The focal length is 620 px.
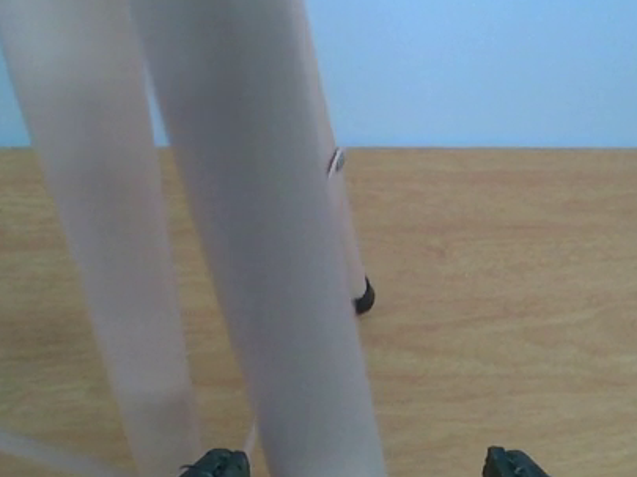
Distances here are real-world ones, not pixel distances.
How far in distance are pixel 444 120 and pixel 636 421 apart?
245mm

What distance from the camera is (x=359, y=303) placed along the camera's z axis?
1.099 feet

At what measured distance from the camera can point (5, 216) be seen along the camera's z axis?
38.1 centimetres

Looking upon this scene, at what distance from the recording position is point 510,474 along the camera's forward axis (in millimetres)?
79

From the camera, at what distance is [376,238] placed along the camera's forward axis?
15.17 inches

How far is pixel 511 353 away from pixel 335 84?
21.3 centimetres

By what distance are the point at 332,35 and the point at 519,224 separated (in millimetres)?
173

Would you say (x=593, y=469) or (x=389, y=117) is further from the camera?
(x=389, y=117)

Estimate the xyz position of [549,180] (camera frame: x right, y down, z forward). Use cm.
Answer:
(16.9, -4.2, 44.1)

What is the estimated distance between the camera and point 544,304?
1.156 ft

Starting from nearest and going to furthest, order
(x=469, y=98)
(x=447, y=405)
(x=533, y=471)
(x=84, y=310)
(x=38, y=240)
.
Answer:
(x=533, y=471), (x=447, y=405), (x=84, y=310), (x=38, y=240), (x=469, y=98)

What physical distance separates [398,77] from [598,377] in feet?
0.762

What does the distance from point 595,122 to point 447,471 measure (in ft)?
1.026

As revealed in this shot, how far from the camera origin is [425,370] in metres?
0.314

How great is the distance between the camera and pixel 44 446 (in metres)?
0.275

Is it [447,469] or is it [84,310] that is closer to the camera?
[447,469]

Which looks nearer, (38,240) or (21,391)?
(21,391)

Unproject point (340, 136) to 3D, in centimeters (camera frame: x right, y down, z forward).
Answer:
(1.7, -7.4, 45.1)

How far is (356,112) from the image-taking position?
0.439 meters

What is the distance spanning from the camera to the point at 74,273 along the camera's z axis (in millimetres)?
351

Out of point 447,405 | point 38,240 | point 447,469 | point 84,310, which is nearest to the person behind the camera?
point 447,469

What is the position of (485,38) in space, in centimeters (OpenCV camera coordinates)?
(11.1, -13.3, 40.8)

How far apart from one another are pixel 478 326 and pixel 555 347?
44 millimetres
